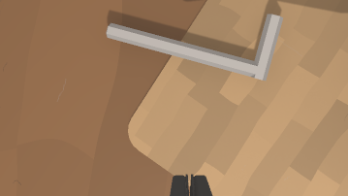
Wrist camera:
Q: Which direction and how far sideways to align the fingertips with the hex key?
A: 1.2 centimetres to the right
Q: Still short of the hex key after the jaws advance 4.3 centimetres straight ahead? (Y/N)
A: Y
